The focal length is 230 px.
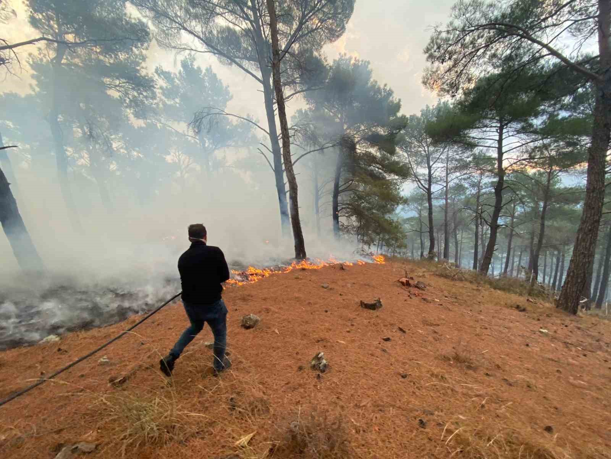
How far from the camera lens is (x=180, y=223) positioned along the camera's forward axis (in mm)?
15562

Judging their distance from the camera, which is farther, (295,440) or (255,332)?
(255,332)

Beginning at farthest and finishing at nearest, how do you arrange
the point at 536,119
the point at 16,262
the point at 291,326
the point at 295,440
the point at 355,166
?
the point at 355,166
the point at 536,119
the point at 16,262
the point at 291,326
the point at 295,440

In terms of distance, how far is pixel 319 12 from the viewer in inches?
376

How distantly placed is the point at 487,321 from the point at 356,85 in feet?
41.0

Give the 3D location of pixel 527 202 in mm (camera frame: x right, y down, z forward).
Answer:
(17895, -2139, 18422)

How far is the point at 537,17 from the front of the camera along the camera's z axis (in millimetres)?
5637

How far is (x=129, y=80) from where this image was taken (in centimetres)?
1179

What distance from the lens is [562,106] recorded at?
7445 millimetres

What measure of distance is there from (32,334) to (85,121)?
1715 centimetres

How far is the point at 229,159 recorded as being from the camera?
30781 mm

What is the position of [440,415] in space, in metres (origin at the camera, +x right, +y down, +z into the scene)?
(1.27, 1.74, 2.14)

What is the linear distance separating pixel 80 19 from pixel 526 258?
64869mm

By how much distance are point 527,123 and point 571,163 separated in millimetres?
2582

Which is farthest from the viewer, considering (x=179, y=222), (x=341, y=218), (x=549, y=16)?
(x=341, y=218)

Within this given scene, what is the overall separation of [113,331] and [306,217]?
2798cm

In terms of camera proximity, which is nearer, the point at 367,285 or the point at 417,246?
the point at 367,285

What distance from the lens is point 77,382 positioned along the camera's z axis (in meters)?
2.72

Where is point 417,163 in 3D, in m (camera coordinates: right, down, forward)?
(7.98, -4.67, 16.22)

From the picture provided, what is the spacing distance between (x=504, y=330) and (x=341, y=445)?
4.47 m

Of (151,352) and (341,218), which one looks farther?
(341,218)

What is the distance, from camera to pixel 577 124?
307 inches

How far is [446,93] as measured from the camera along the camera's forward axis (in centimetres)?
687
